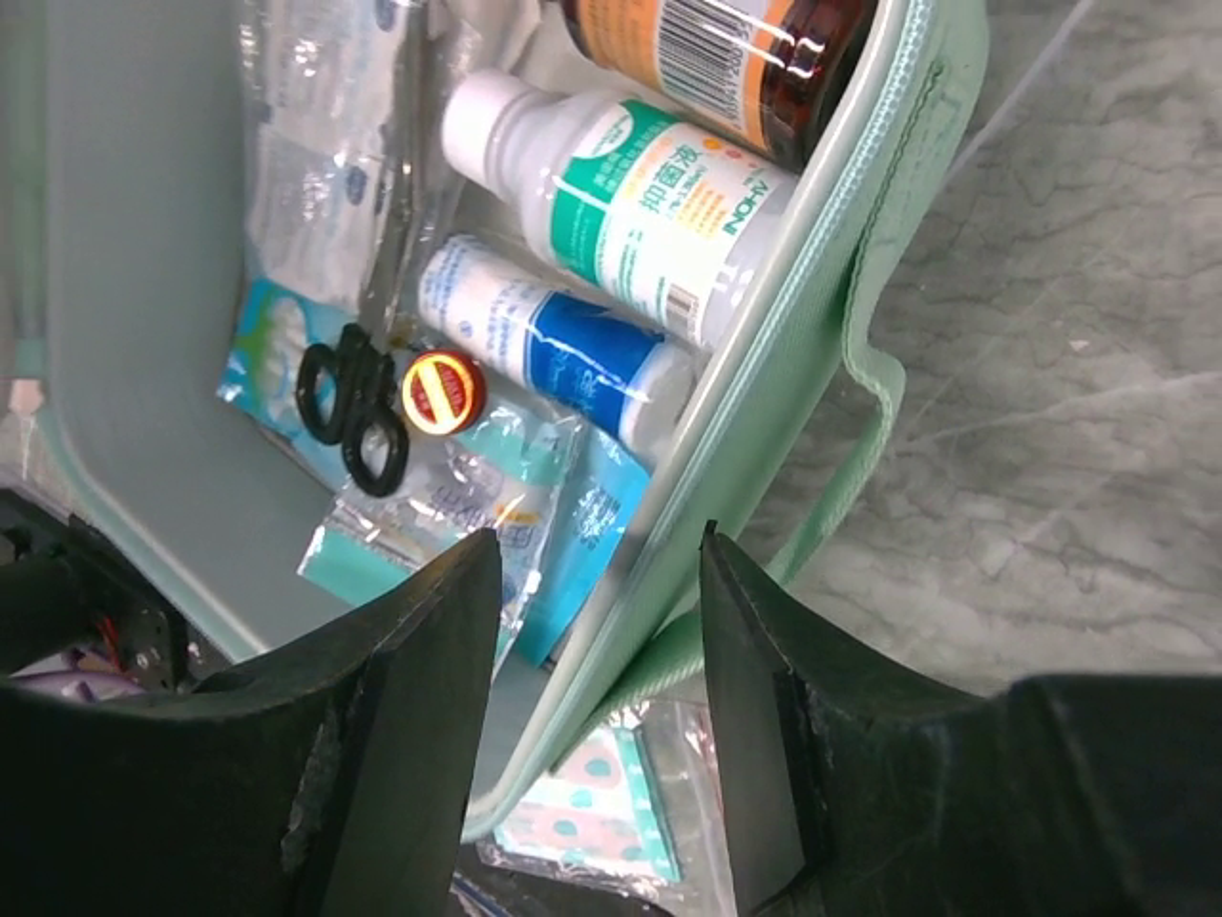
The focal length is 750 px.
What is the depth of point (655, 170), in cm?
16.2
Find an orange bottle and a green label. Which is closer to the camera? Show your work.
Orange bottle: pixel (760, 67), depth: about 14.4 cm
Green label: pixel (625, 132), depth: about 16.7 cm
Depths: 14.4 < 16.7
Answer: orange bottle
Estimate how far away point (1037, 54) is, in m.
0.163
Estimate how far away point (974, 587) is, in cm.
20.1
